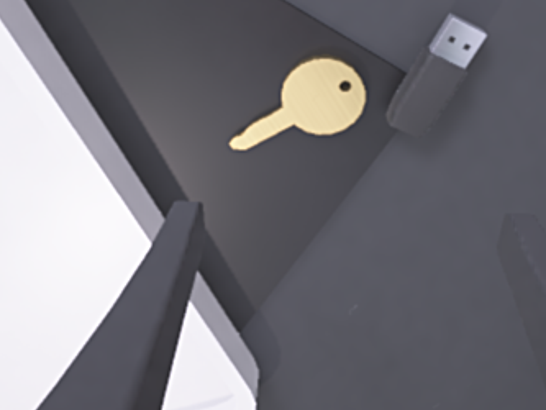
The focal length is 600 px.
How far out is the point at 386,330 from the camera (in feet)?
0.830

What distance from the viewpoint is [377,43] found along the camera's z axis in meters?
0.179

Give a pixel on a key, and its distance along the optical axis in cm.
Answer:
(310, 100), 18.7 cm

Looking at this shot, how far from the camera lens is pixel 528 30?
6.82 inches

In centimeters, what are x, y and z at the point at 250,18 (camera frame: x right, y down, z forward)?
(-0.7, -5.6, 17.6)

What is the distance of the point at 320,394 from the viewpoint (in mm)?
279

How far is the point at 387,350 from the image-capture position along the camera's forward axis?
26.0 cm

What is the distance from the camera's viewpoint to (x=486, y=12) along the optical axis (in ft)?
0.561

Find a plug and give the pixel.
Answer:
(435, 77)

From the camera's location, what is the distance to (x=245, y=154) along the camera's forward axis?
20.4cm

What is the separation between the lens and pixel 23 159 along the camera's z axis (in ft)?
0.678
